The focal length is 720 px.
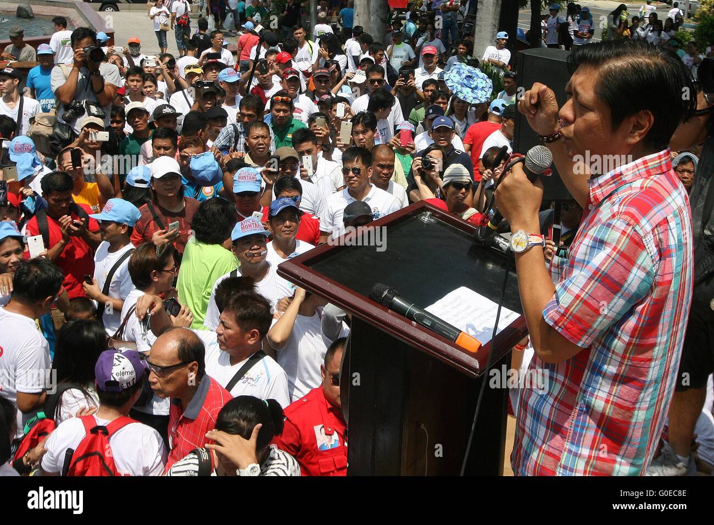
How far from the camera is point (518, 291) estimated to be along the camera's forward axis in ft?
6.84

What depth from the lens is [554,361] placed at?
168cm

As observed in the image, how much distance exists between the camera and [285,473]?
293cm

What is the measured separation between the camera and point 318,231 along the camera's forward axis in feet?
20.9

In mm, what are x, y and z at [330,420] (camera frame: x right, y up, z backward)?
(-131, -791, -3584)

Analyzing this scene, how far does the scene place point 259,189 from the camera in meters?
6.15

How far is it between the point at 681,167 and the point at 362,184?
2562 mm

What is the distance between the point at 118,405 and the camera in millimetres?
3363

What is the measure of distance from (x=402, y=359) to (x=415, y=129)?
7.63 meters

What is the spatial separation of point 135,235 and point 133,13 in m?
21.1

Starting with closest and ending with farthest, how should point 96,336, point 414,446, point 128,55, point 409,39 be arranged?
point 414,446
point 96,336
point 128,55
point 409,39

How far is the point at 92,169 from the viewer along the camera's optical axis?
6949 millimetres

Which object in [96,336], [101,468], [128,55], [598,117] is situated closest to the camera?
[598,117]

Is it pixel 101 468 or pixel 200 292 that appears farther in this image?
pixel 200 292

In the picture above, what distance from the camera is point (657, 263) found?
160 cm

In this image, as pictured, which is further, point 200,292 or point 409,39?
point 409,39

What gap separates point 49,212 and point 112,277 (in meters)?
1.16

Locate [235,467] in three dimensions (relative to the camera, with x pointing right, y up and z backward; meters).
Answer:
(-0.48, -0.80, -2.80)

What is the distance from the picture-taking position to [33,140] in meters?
7.92

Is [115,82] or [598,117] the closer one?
[598,117]

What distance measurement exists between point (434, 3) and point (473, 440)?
22.9 m

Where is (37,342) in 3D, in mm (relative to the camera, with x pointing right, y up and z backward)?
(-1828, -460, -4086)
